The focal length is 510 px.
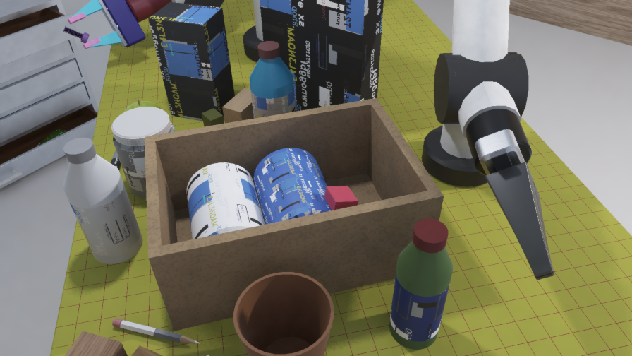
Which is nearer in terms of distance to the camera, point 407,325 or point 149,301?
point 407,325

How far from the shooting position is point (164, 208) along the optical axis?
582mm

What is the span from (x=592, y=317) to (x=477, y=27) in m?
0.35

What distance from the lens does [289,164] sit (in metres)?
0.63

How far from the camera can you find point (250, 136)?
2.140ft

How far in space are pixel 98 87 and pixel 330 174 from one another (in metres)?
1.81

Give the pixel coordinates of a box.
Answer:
(192, 58)

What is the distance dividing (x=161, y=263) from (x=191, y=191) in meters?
0.15

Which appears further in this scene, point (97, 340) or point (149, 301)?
point (149, 301)

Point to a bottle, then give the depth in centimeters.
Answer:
(100, 203), 57.0 centimeters

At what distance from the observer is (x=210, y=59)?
782 mm

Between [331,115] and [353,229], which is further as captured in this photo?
[331,115]

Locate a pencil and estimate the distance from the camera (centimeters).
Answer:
(152, 331), 54.8 centimeters

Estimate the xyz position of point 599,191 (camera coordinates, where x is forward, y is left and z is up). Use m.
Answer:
(1.652, -0.912, -0.044)

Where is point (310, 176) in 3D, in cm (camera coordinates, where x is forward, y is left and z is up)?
(61.6, 0.7, 0.2)

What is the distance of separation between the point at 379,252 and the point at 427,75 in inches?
19.67

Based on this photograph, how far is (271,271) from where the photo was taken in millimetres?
538

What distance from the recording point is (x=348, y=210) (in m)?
0.52

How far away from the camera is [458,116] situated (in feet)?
2.06

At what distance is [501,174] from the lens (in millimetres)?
520
